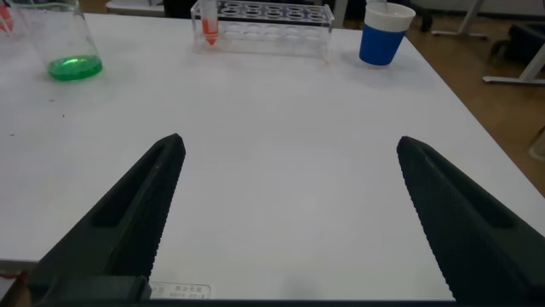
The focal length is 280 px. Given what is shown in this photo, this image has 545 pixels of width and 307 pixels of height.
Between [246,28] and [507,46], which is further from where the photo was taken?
[507,46]

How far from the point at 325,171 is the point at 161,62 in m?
0.346

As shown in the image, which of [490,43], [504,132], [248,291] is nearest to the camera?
[248,291]

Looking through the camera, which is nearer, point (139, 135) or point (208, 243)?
point (208, 243)

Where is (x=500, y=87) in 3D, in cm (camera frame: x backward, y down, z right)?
(-196.1, -49.6, 165.0)

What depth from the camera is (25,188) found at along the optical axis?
0.270 meters

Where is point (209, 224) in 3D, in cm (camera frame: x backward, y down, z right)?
(-25.3, 6.2, -5.6)

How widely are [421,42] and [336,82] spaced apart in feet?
8.455

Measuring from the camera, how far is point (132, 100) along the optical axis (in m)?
0.387

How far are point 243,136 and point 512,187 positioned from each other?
0.312m

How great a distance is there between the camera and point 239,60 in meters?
0.488

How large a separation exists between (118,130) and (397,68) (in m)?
0.464

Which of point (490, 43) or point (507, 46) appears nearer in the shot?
point (507, 46)

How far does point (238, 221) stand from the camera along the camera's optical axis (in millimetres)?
257

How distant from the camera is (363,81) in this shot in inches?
18.07

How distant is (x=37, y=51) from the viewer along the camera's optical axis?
15.02 inches

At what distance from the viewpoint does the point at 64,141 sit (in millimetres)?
319

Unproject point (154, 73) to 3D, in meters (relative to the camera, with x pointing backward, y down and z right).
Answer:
(-0.443, -0.133, -0.187)

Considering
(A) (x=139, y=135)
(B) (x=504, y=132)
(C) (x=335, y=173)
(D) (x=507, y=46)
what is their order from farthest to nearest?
(D) (x=507, y=46), (B) (x=504, y=132), (A) (x=139, y=135), (C) (x=335, y=173)

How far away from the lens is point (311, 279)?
8.76 inches

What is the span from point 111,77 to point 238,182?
11.66 inches

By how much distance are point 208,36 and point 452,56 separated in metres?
2.544

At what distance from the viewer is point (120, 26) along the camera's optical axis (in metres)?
0.575
